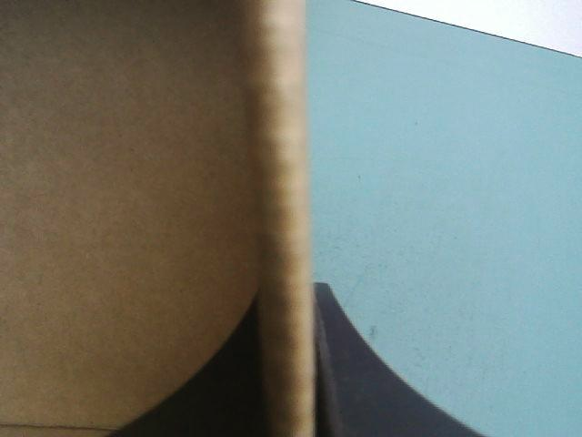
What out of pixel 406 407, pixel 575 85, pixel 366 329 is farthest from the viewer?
pixel 575 85

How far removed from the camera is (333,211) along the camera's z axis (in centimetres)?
42.8

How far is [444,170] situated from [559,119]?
146 millimetres

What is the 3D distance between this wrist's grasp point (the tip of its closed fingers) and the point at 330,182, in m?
0.322

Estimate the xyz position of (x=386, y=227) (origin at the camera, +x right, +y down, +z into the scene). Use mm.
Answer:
(92, 28, 426)

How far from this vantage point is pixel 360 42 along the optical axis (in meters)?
0.500

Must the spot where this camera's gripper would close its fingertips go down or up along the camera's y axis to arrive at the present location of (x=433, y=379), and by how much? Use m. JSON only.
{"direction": "down", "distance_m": 0.121}

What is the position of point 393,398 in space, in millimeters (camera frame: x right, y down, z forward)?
(16, 31, 70)

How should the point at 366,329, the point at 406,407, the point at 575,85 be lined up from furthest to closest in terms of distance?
the point at 575,85 → the point at 366,329 → the point at 406,407

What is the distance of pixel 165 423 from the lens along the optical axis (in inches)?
2.40

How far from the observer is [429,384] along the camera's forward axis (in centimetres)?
38.0

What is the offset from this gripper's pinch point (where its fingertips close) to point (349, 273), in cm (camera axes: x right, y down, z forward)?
(5.3, 3.7, 28.6)

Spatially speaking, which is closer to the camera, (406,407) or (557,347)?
(406,407)

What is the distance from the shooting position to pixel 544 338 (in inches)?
15.74

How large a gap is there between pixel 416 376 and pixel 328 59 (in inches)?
12.80

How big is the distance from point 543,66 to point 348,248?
1.023 feet

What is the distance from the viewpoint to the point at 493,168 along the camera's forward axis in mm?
455

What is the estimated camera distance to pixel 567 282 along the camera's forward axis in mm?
419

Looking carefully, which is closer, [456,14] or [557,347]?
[557,347]

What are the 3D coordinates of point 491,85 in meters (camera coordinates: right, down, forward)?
(0.219, -0.122, 0.491)

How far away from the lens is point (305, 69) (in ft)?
1.566

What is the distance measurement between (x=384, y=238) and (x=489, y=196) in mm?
117

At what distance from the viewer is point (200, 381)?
7.5 centimetres

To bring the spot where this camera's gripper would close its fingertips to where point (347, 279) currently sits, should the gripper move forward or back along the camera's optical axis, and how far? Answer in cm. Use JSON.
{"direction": "forward", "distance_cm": 28.4}

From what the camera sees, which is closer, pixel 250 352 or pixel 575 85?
pixel 250 352

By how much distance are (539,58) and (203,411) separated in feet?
1.847

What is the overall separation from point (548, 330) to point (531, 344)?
0.072ft
